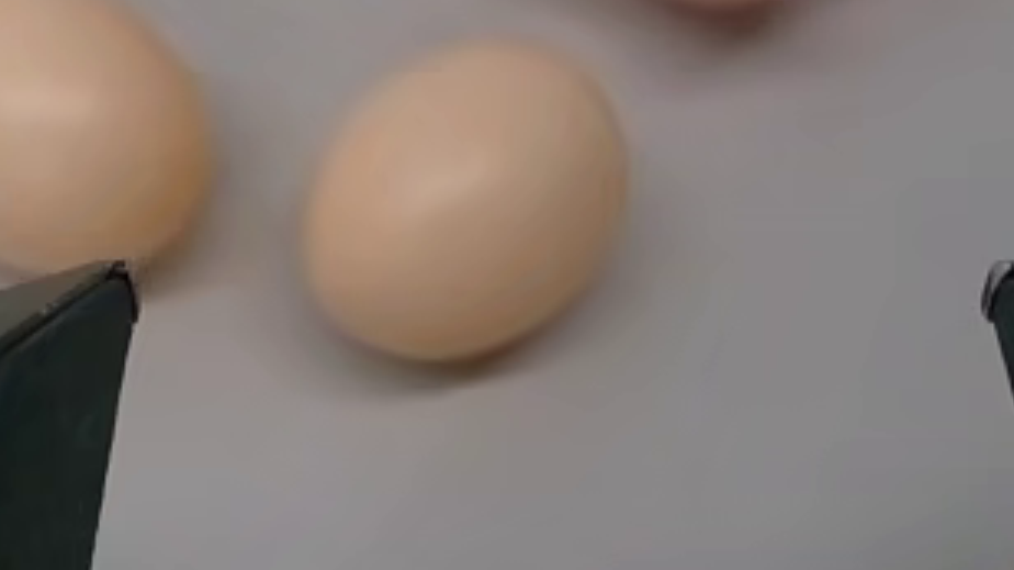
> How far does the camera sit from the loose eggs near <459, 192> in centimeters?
15.8 centimetres
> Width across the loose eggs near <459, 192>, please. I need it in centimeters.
4.6 centimetres
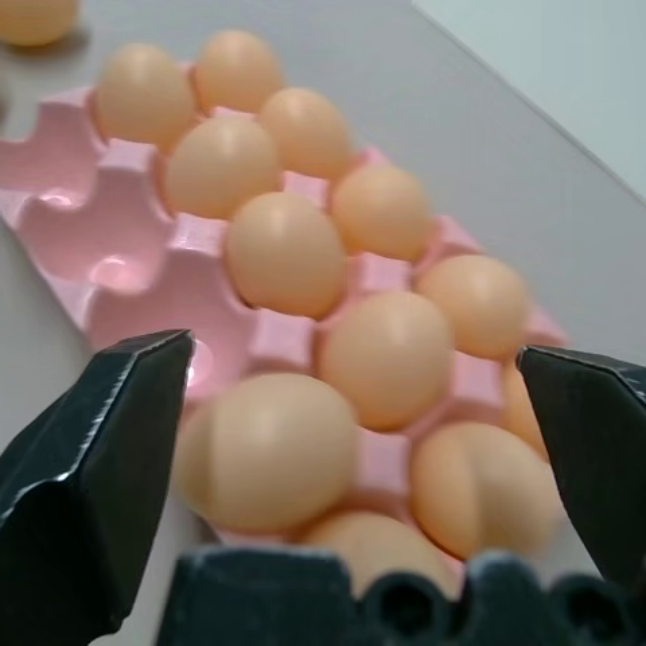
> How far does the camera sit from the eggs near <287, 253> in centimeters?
16.5 centimetres
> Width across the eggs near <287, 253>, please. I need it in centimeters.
4.2 centimetres
